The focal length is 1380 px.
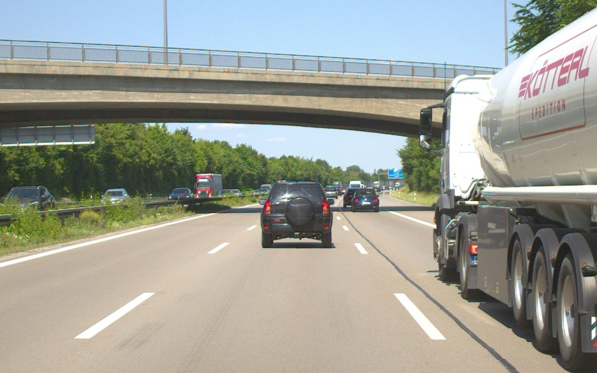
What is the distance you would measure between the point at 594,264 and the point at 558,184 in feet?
9.14

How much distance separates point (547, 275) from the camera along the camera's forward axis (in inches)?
513

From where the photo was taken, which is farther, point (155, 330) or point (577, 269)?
point (155, 330)

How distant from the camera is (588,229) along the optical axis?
13.4 meters

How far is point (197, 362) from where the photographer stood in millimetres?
12212

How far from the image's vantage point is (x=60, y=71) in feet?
235

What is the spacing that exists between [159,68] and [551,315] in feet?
210

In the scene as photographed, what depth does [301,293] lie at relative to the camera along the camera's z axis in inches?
781

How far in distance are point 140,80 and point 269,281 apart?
53.8m

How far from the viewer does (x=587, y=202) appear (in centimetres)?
1121

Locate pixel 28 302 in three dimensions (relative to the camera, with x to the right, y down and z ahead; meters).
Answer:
(-3.54, 1.51, 18.21)

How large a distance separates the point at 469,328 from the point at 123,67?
198 feet

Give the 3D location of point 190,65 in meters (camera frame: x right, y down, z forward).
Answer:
(-6.01, -6.64, 76.76)

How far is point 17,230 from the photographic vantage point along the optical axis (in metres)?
31.8

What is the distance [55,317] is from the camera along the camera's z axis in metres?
16.2

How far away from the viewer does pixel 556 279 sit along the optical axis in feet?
40.5

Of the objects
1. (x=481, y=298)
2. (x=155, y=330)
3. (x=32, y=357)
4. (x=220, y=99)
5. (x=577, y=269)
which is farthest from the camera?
(x=220, y=99)

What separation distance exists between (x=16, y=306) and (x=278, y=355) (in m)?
5.95

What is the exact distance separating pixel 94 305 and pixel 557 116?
25.2 ft

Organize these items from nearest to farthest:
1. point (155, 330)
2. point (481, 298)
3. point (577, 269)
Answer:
point (577, 269)
point (155, 330)
point (481, 298)

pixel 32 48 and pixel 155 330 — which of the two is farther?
pixel 32 48

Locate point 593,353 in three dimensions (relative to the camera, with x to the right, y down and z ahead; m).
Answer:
(2.28, 1.28, 10.66)
